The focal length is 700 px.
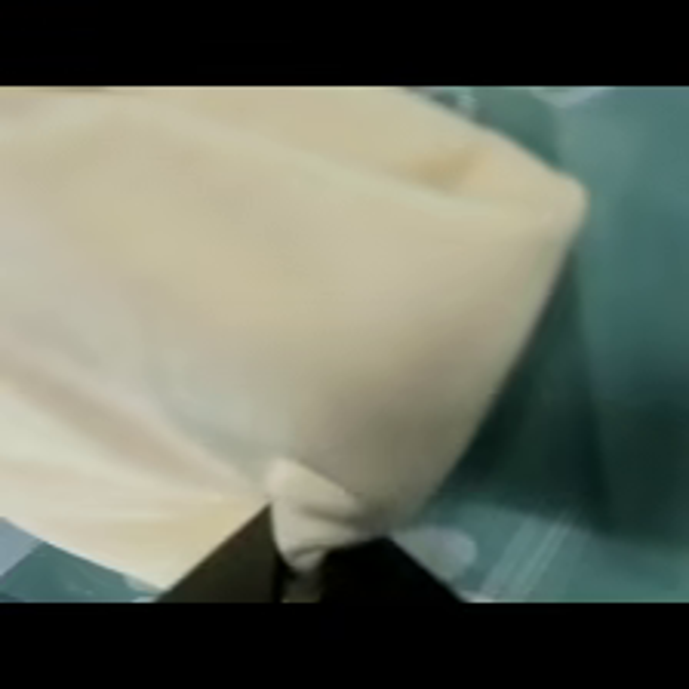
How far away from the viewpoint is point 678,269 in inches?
4.12

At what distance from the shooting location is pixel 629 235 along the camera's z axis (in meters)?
0.11
